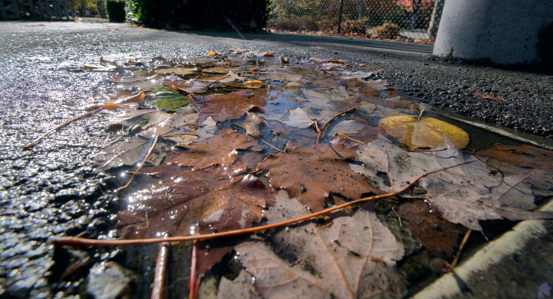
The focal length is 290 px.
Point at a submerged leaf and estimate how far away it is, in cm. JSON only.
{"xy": [195, 201], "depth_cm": 22.8}
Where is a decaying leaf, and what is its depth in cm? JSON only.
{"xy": [324, 257], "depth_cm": 19.1}
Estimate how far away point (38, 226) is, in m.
0.20
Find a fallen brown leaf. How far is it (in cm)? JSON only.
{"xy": [314, 174], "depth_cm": 26.6}
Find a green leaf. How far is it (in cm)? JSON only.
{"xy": [165, 98], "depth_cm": 42.6}
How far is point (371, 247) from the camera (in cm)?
19.9
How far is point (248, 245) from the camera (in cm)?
19.6
